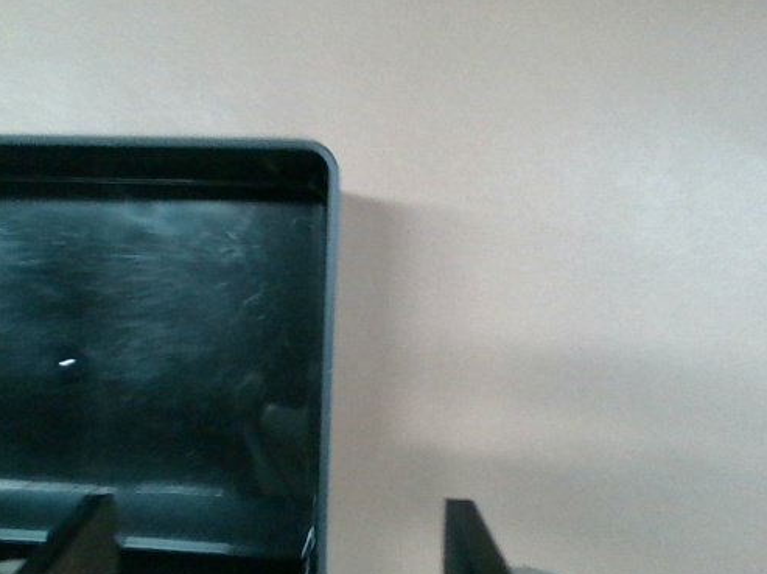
Please say distance from gripper finger tip until the box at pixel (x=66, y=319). Roughly is fine. Something like 25 cm.
